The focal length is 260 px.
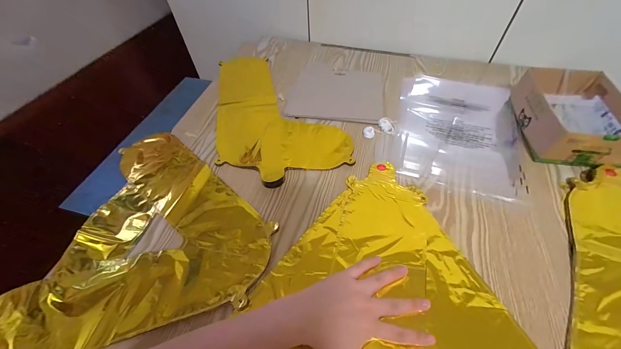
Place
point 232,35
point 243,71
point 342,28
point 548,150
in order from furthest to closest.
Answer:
point 232,35
point 342,28
point 243,71
point 548,150

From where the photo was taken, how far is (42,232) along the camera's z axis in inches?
17.23

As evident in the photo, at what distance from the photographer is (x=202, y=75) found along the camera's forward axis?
3.451 feet

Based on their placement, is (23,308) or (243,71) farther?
(243,71)

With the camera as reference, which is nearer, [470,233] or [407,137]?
[470,233]

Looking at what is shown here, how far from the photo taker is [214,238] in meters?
0.378

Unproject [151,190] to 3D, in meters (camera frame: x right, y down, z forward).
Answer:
(-0.266, 0.026, 0.435)

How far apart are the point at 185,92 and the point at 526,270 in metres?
0.767

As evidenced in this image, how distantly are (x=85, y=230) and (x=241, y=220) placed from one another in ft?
0.768

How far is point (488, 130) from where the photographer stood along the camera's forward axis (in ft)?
1.664

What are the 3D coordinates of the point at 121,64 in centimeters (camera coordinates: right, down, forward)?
(-64.4, -37.6, 88.8)

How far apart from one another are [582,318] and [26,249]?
799 mm

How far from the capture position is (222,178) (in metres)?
0.453

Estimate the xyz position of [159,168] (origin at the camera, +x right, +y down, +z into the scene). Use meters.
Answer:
(-0.272, -0.011, 0.470)

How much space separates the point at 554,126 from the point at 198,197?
57.6cm

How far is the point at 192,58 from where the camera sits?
99.3 centimetres

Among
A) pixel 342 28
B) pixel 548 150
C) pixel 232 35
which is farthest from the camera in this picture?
pixel 232 35

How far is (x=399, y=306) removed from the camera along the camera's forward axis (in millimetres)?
306

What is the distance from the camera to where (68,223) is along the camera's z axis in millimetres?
475

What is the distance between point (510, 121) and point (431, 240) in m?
0.344

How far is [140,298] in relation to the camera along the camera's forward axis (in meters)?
0.325

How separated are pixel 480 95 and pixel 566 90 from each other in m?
0.144

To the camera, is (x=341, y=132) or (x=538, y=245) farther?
(x=341, y=132)
